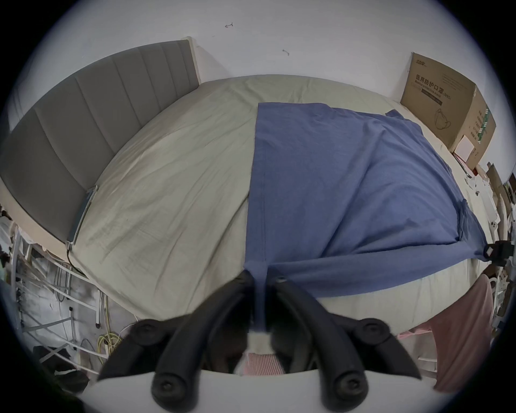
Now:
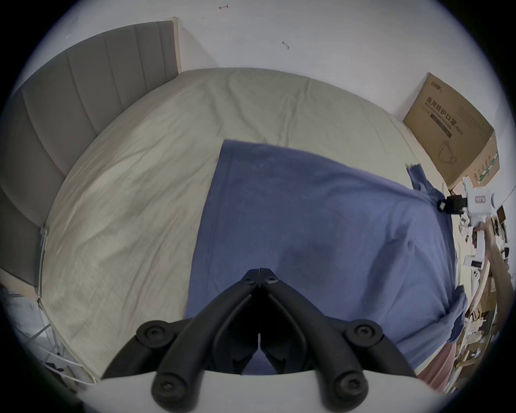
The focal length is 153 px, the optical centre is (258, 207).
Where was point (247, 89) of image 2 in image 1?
[262, 88]
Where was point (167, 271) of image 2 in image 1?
[229, 166]
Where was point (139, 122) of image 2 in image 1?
[184, 112]
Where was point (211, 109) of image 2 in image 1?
[240, 100]
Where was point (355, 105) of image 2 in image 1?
[351, 91]
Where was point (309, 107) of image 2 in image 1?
[311, 94]
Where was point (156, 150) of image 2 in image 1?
[208, 121]
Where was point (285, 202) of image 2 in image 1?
[301, 135]
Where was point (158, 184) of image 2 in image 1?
[215, 134]
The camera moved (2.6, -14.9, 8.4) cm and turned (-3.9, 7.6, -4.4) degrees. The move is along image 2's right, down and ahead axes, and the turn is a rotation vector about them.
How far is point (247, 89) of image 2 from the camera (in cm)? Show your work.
Same point in image 1: (262, 88)
Lens distortion: too large to triangulate
Depth ≈ 37.5 cm
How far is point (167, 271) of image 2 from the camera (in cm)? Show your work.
Same point in image 1: (229, 166)
Lens distortion: too large to triangulate
Depth ≈ 13.3 cm
